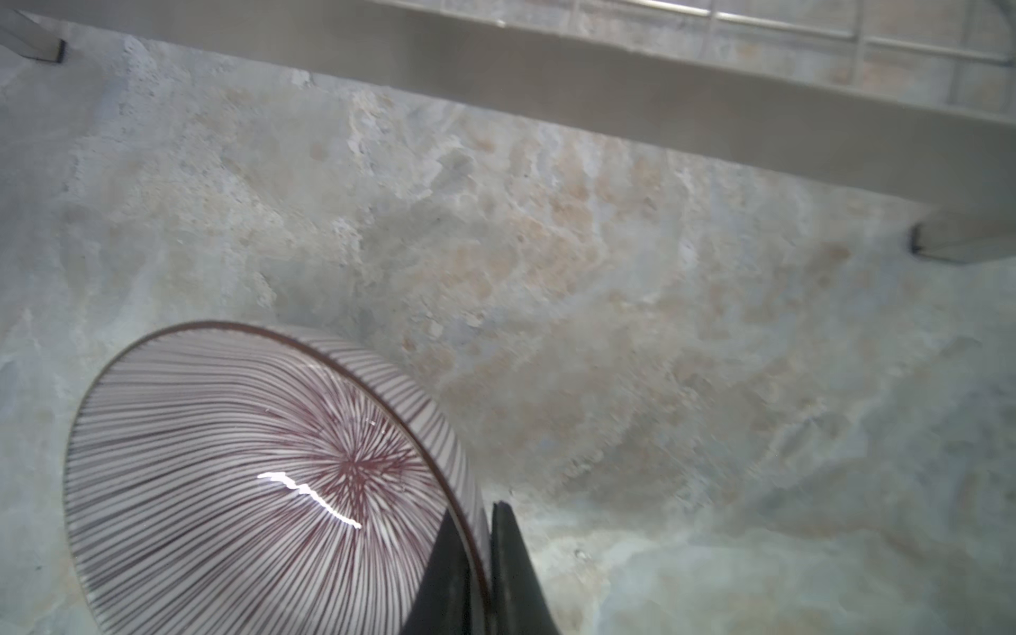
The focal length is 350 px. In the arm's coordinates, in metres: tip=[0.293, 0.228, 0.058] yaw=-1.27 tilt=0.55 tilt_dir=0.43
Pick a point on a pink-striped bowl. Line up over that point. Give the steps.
Pink-striped bowl: pixel (247, 472)
Going straight down, the gripper lands at: (485, 464)
Offset right in the picture ≈ -0.078 m
Offset up in the picture ≈ 0.004 m
Picture right, in the arm's axes = (cos(yaw), sin(yaw)) = (cos(-1.27), sin(-1.27)) = (0.296, -0.955)
Picture up, in the arm's axes = (-sin(yaw), cos(yaw)) = (0.955, 0.296)
Move = offset right * picture right + offset up * picture up = -0.078 * (0.296, -0.955) + 0.004 * (0.955, 0.296) = (-0.019, 0.076) m
Goal = tip + move = (0.293, 0.228) + (-0.019, 0.076) = (0.274, 0.304) m
Distance to move = sqrt((-0.019)^2 + 0.076^2) = 0.078 m
Lined up to begin with (within 0.02 m)? 0.078 >= 0.02, so no
